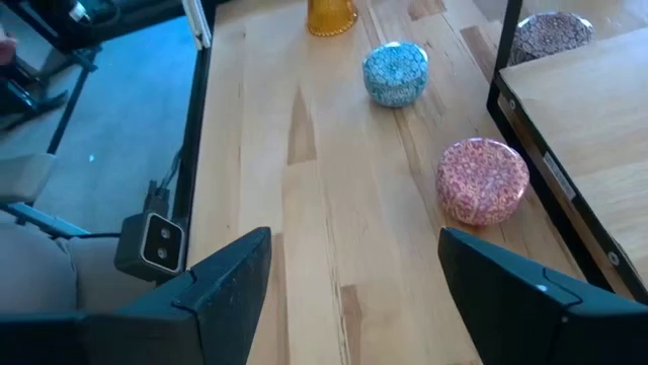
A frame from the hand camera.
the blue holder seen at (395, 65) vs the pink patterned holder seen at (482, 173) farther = the blue holder
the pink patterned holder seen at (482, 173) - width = 59mm
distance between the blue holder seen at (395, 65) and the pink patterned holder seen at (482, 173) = 136mm
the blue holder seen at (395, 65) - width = 60mm
